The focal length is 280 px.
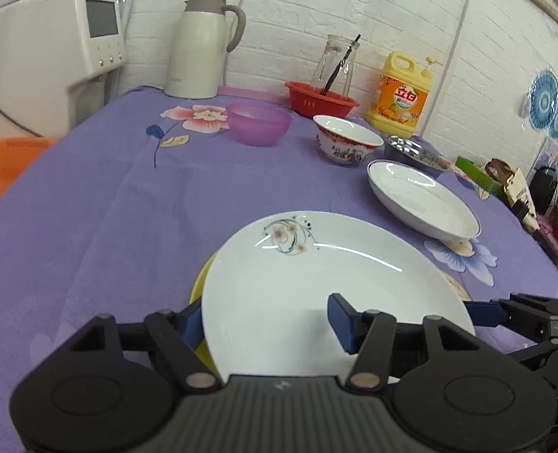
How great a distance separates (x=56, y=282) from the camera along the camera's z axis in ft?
0.48

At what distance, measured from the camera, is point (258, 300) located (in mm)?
157

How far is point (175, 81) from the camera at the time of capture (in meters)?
0.54

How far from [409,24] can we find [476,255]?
730mm

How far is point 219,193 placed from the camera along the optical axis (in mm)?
275

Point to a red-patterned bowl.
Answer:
(347,139)

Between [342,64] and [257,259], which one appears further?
[342,64]

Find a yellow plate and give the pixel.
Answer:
[201, 282]

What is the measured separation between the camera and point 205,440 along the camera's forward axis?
4.0 cm

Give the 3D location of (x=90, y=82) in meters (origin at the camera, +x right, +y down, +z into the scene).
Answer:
(-0.455, -0.348, 0.498)

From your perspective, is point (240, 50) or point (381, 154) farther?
point (240, 50)

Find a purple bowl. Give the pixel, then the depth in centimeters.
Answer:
(259, 122), 36.0 centimeters

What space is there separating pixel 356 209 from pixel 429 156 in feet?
0.96

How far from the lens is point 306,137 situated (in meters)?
0.48

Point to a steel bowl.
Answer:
(411, 150)

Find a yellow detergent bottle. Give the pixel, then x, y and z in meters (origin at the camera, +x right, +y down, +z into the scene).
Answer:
(400,94), at (0.326, -0.359, 0.647)

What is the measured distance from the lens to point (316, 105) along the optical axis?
1.907 feet

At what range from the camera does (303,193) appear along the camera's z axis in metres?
0.31

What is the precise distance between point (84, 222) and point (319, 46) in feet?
2.37

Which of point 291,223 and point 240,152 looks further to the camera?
point 240,152

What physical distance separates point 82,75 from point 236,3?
0.42 metres

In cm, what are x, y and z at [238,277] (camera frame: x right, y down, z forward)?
(-2.3, 2.9, 15.8)

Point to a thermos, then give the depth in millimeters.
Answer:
(204, 45), 503 millimeters
